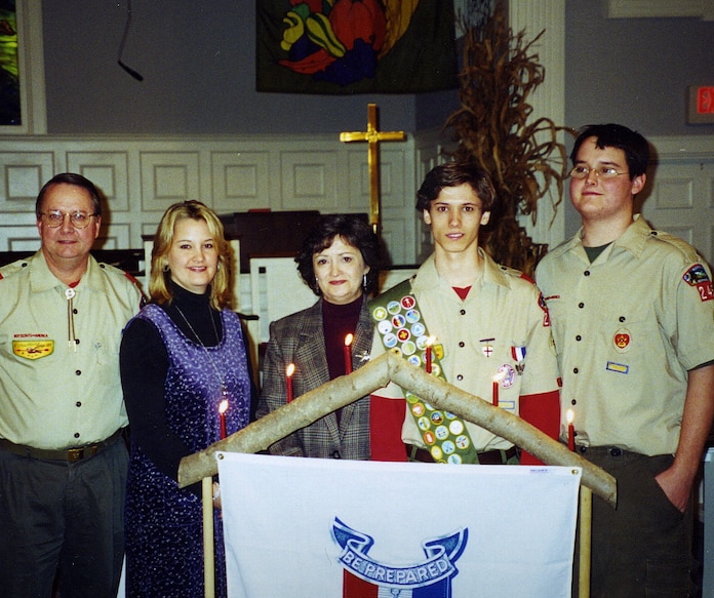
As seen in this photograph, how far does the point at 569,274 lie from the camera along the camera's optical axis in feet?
9.03

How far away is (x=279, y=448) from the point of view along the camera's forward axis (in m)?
2.61

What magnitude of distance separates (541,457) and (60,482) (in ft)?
5.54

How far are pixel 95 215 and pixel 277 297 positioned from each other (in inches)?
127

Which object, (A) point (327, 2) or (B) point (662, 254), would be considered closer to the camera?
(B) point (662, 254)

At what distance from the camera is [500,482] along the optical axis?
1779mm

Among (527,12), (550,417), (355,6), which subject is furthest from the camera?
(355,6)

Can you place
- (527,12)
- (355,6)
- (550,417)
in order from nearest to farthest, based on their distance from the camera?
(550,417) < (527,12) < (355,6)

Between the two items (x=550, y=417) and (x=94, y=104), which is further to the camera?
(x=94, y=104)

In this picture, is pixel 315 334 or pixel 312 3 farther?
pixel 312 3

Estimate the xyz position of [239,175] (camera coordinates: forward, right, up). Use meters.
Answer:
(9.83, -1.51, 1.58)

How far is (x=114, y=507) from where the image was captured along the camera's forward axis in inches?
107

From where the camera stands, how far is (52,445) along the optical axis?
263cm

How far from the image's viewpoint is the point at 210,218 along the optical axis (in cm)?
261

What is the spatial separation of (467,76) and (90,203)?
4.83m

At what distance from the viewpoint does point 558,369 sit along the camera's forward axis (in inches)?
106

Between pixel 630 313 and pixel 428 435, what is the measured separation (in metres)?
0.84

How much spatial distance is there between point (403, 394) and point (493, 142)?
4.50 m

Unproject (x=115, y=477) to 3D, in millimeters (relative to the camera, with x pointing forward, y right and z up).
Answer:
(2735, -860, -635)

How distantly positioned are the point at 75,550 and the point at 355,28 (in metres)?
6.88

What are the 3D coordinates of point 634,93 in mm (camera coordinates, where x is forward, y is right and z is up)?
(6772, 2427, 1796)

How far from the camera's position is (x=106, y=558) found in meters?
2.72

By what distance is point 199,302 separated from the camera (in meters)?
2.65
